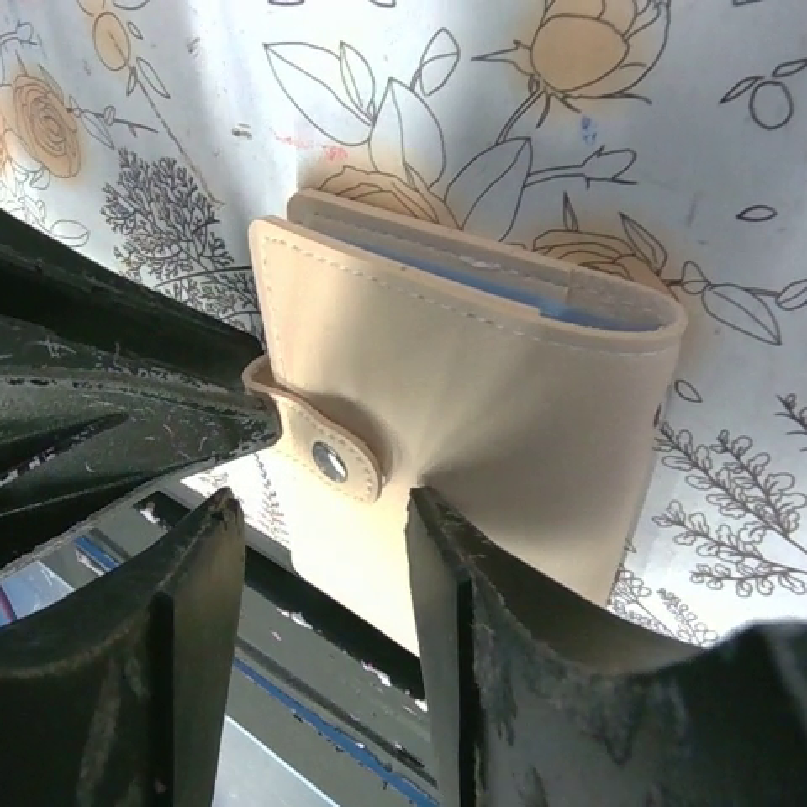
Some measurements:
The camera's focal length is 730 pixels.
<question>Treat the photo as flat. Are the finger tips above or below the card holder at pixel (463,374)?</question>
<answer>The finger tips appear below the card holder at pixel (463,374) in the photo.</answer>
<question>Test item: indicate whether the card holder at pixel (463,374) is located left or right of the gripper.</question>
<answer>Right, as far as I can tell.</answer>
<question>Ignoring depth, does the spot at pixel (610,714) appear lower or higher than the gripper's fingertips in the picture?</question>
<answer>In the picture, the spot at pixel (610,714) appears lower than the gripper's fingertips.</answer>
